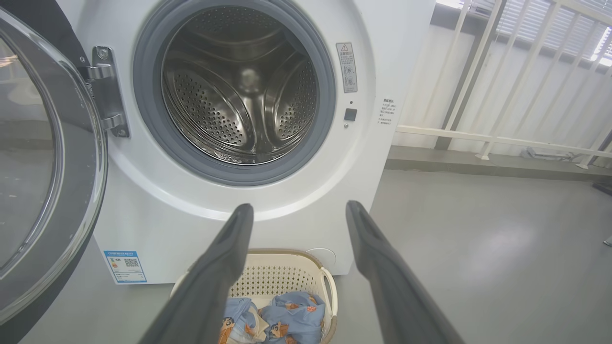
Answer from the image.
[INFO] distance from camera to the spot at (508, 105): 1.53 m
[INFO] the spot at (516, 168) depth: 1.64 m
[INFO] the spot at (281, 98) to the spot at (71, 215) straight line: 0.63 m
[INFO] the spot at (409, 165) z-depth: 1.48 m
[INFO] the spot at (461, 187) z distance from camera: 1.37 m
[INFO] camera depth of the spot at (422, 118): 1.54 m
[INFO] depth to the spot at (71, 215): 0.25 m
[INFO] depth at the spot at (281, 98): 0.76 m
